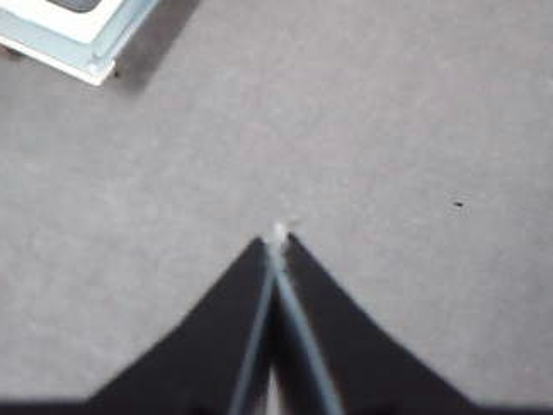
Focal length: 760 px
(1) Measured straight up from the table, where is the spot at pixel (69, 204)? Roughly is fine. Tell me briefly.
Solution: Relative to the table, the height of the spot at pixel (69, 204) is 0 in.
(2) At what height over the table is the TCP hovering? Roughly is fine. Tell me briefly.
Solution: The fingertips are 13 in off the table.
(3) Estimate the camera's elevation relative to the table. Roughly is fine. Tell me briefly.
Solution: The camera is 18 in above the table.
